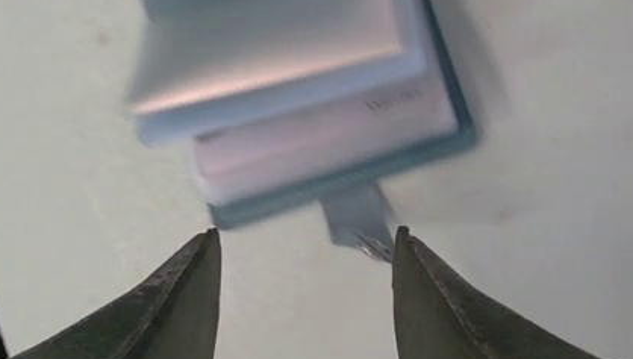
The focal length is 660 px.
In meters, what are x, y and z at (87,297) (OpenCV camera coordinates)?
(-0.094, 0.048, 0.266)

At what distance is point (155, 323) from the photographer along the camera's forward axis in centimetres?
9.1

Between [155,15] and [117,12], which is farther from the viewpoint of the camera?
[117,12]

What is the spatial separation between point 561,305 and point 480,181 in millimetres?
53

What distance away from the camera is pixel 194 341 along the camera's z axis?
0.114 m

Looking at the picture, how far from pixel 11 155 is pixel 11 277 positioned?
5.1 centimetres

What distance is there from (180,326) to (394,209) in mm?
150

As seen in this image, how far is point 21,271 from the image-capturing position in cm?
27.1

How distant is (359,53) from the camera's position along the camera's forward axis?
0.203 m

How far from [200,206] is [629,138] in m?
0.159

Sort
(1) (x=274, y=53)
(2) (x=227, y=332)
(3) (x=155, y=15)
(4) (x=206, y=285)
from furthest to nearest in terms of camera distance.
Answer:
(2) (x=227, y=332), (3) (x=155, y=15), (1) (x=274, y=53), (4) (x=206, y=285)

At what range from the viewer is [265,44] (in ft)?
0.695

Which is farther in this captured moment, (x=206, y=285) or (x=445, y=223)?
(x=445, y=223)

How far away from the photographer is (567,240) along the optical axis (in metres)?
0.234

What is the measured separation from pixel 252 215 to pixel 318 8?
82 millimetres

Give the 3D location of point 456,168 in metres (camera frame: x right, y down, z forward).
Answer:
(0.051, -0.004, 0.239)

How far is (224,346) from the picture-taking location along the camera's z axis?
258 mm

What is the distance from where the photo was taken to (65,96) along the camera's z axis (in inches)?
10.38

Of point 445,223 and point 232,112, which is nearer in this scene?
point 232,112

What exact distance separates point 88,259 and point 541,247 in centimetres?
17.7

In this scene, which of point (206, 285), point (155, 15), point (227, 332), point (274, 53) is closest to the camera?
point (206, 285)

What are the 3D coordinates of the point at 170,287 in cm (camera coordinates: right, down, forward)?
(-2.4, 1.7, 10.5)

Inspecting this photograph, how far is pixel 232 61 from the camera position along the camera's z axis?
0.212 meters
